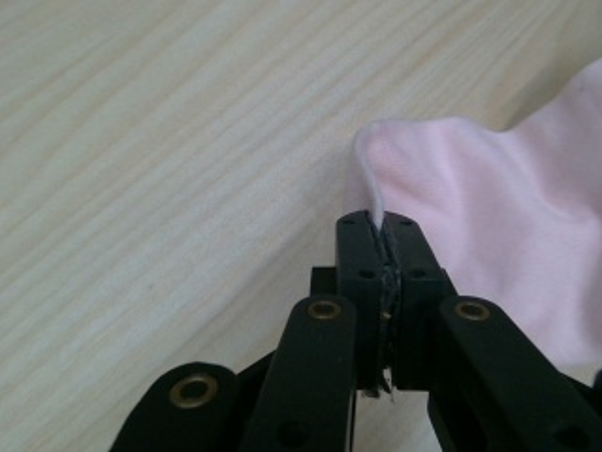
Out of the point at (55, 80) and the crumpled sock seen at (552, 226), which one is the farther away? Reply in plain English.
That would be the point at (55, 80).

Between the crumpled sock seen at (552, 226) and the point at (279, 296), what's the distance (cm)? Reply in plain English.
It's about 8.1 centimeters.

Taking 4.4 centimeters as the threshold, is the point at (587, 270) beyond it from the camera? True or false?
True.

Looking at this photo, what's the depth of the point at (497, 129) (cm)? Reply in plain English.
13.8 centimeters or so.

